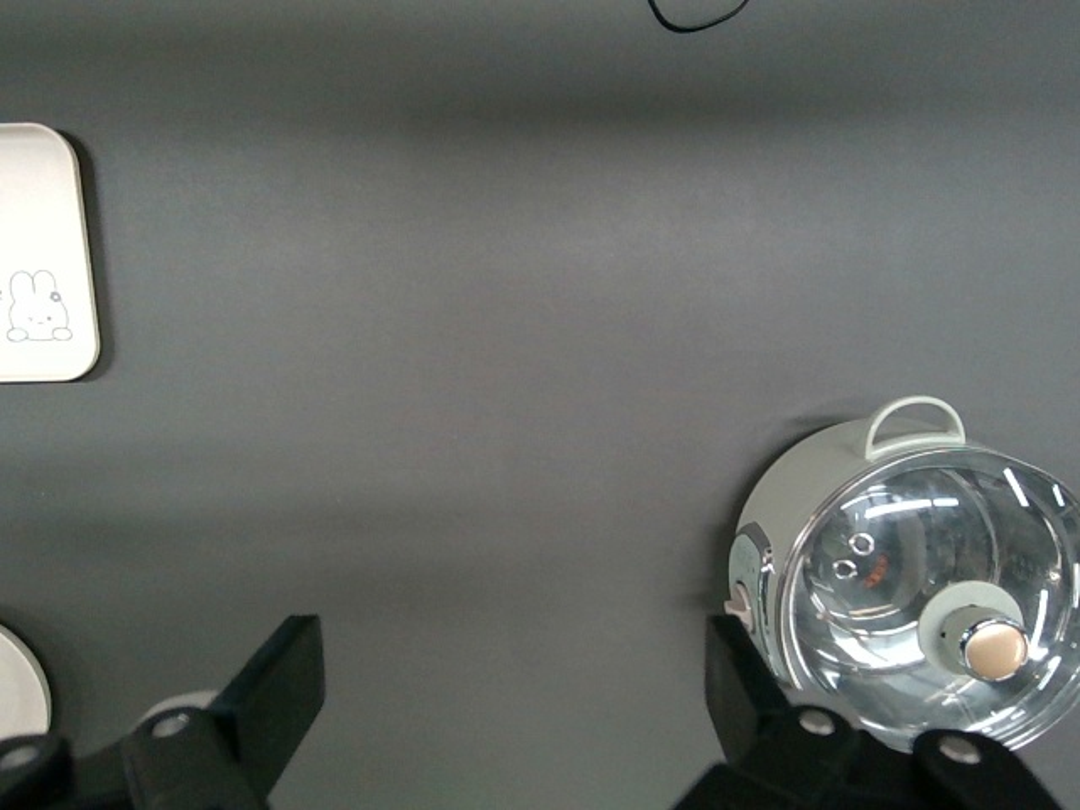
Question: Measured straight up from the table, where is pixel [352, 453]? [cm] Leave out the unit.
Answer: 0.0

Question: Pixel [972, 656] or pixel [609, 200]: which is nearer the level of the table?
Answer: pixel [609, 200]

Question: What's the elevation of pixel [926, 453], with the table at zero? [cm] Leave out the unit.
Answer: 11.8

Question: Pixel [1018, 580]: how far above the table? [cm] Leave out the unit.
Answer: 11.6

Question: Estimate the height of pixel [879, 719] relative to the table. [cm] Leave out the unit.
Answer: 12.4

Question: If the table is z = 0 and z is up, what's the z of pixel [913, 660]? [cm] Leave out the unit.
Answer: 11.9

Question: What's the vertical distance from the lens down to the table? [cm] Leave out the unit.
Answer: 58.2

